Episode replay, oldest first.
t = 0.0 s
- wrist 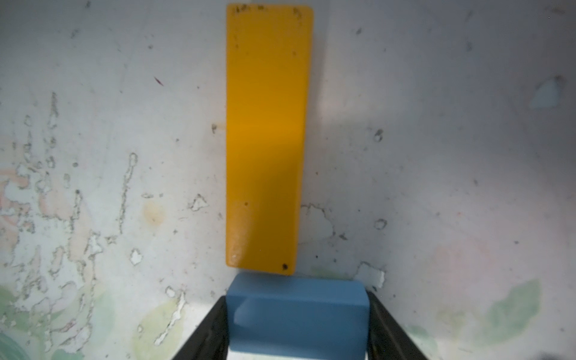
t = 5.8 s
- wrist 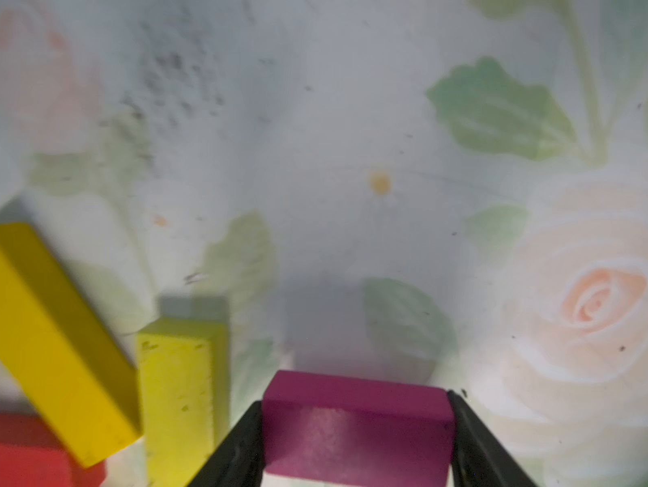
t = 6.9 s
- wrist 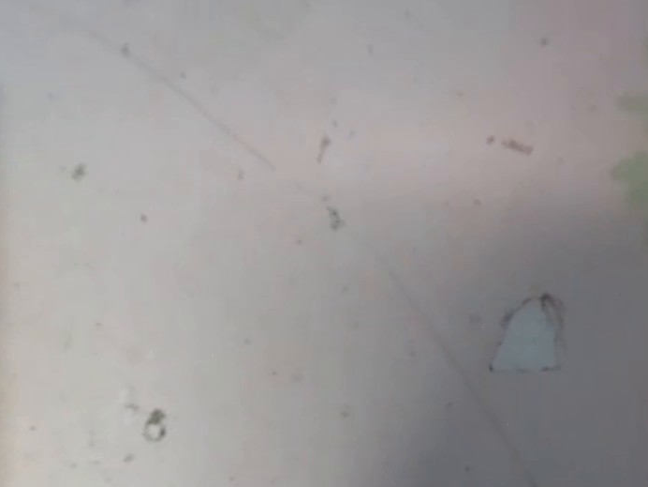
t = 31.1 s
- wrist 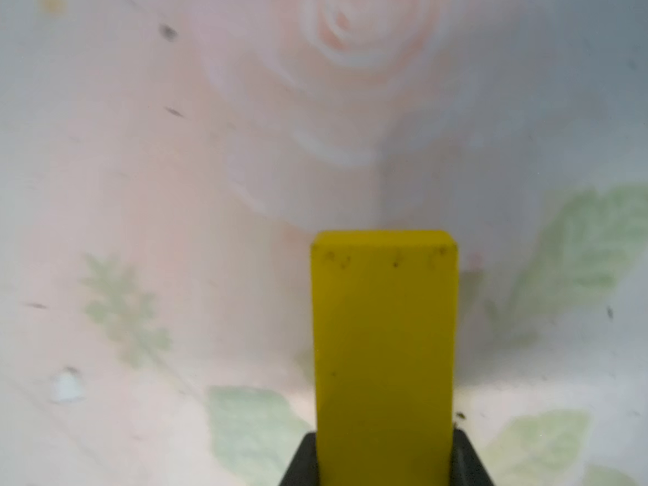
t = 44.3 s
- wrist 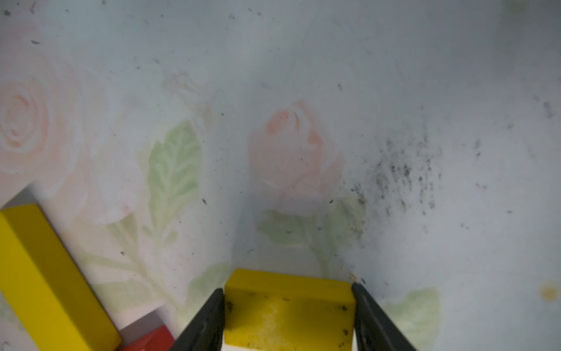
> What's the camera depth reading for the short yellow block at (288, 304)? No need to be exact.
around 8 centimeters
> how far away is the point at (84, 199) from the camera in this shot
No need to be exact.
around 11 centimeters
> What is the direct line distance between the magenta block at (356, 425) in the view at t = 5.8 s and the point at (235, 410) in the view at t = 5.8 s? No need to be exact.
around 7 centimeters
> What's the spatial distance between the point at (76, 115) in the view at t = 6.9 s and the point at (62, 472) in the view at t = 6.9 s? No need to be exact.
around 5 centimeters
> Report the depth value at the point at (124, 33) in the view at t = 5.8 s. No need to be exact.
around 10 centimeters
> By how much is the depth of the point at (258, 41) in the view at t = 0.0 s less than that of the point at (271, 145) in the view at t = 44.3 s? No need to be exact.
3 centimeters
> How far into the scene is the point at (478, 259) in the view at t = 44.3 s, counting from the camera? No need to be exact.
around 9 centimeters
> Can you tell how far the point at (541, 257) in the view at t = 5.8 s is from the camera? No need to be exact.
around 10 centimeters
